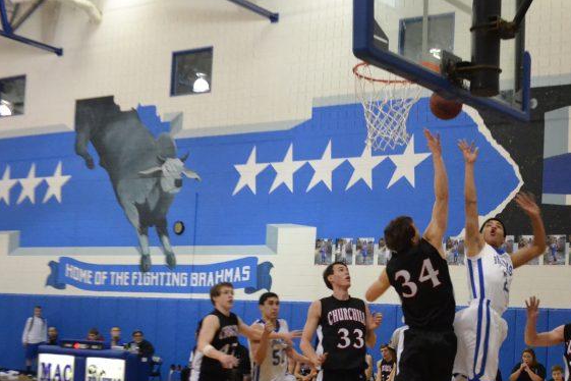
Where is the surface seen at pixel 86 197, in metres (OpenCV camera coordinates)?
(-4.06, 0.17, 20.29)

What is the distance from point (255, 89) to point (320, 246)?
3338mm

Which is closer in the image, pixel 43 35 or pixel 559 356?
pixel 559 356

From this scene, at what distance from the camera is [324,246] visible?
1654 cm

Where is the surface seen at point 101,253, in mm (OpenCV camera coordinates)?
(-3697, 1296, 19834)

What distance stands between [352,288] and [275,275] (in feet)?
5.14

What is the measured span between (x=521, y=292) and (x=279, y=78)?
240 inches

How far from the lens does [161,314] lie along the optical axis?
18427 millimetres

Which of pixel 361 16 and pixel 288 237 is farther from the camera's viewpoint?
pixel 288 237

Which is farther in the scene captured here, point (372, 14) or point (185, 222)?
point (185, 222)

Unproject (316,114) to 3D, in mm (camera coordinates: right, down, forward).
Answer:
(558, -1337, 17051)

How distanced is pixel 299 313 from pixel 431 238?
34.5ft

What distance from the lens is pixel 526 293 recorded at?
47.8 ft

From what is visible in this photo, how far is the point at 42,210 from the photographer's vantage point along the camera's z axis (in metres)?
21.1

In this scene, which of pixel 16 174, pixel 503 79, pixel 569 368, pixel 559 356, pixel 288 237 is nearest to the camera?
pixel 569 368

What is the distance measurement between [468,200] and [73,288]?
1524 cm

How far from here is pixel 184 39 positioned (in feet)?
63.2

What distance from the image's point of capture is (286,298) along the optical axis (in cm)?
1686

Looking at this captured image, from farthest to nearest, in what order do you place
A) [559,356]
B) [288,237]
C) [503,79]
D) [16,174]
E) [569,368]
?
[16,174], [288,237], [559,356], [503,79], [569,368]

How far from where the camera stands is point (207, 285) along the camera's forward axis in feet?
58.8

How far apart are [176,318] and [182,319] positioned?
0.51 feet

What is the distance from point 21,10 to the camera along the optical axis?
22144mm

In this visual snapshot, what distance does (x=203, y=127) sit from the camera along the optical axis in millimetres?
18622
